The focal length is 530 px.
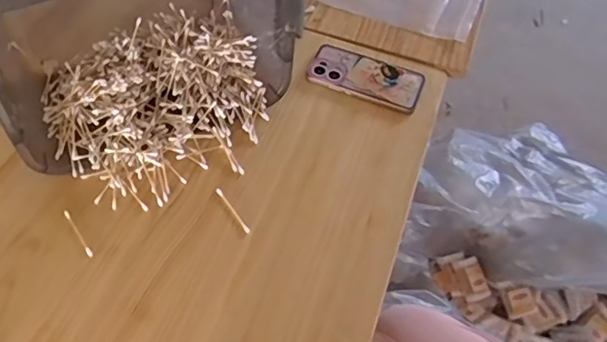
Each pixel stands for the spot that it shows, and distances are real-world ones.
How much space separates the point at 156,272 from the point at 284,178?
0.20 metres

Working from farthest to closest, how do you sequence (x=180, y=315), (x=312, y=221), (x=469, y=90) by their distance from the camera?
(x=469, y=90) → (x=312, y=221) → (x=180, y=315)

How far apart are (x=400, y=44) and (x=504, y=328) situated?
0.54m

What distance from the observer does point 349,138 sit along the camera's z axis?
0.74 m

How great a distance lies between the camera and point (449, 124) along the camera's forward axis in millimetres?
1507

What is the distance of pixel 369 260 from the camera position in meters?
0.63

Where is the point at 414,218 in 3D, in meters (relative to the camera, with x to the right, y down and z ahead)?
(0.193, 0.083, 0.998)

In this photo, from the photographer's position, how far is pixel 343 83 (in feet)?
2.56

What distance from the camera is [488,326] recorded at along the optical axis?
1010 millimetres

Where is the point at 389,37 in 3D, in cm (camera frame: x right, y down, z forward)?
(13.2, -21.2, 85.6)

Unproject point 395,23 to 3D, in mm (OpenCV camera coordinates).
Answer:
(145, -240, 880)

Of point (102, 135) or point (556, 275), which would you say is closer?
point (102, 135)

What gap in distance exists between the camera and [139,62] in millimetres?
717

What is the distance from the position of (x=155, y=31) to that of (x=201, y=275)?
0.36 meters

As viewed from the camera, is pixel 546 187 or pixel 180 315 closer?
pixel 180 315

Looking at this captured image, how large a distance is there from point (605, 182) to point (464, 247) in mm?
397

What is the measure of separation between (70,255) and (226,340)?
0.679 feet

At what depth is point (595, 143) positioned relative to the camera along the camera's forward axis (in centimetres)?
149.8

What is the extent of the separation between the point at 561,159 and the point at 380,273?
2.621ft

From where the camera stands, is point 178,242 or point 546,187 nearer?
point 178,242

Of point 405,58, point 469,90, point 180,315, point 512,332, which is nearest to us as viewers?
point 180,315

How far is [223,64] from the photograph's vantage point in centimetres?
74.6

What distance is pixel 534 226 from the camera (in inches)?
41.13
